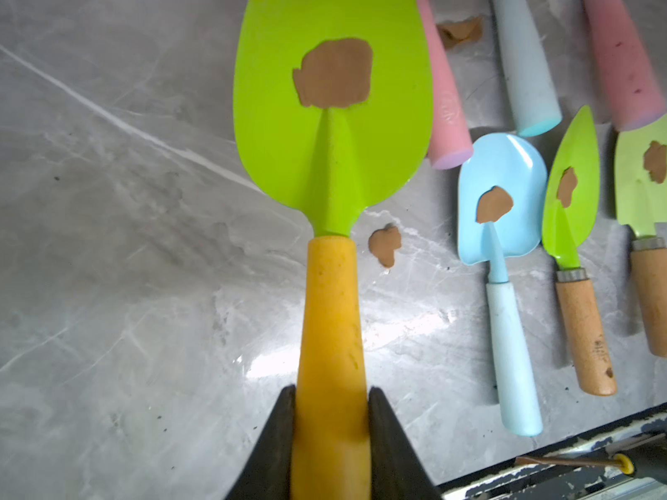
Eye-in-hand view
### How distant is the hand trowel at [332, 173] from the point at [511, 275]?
19.3 cm

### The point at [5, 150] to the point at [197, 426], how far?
19.5 cm

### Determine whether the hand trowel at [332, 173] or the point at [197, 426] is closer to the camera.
The hand trowel at [332, 173]

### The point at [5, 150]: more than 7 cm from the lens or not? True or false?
True

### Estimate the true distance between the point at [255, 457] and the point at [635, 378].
35.4 cm

